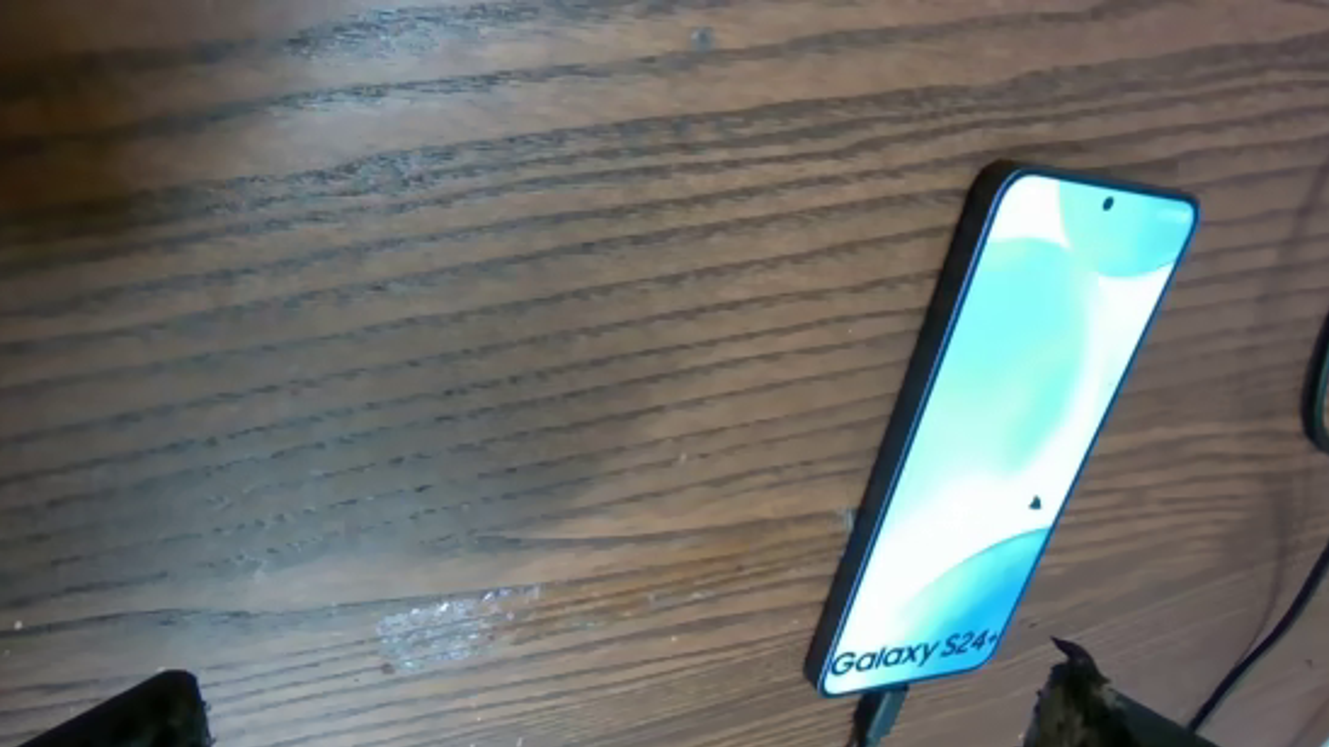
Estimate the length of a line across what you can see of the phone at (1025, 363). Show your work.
Physical span ~ 15.5 cm
Edges: (909, 681), (1094, 178)
Span in pixels = sqrt((1094 - 909)**2 + (681 - 178)**2) = 536 px
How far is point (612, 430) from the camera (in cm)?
17.3
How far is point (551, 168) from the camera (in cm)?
14.2
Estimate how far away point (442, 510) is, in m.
0.165
